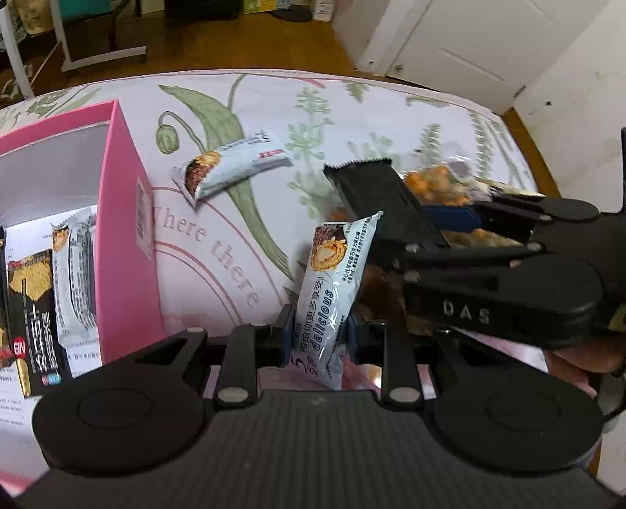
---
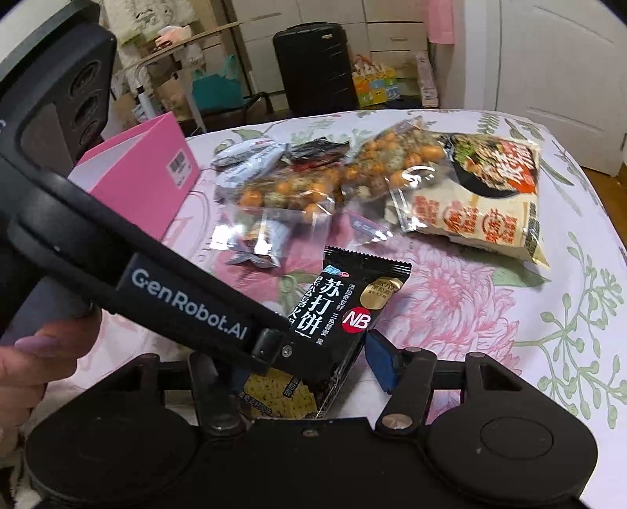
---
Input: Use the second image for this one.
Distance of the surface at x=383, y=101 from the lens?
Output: That's 1.452 m.
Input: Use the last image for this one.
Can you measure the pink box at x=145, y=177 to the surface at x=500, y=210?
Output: Roughly 0.351 m in a straight line.
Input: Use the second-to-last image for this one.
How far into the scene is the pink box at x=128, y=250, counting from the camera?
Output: 0.135 m.
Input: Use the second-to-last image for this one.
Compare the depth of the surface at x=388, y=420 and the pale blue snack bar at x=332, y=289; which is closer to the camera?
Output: The surface at x=388, y=420, I think.
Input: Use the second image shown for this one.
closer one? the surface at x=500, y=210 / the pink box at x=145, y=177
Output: The surface at x=500, y=210 is closest.
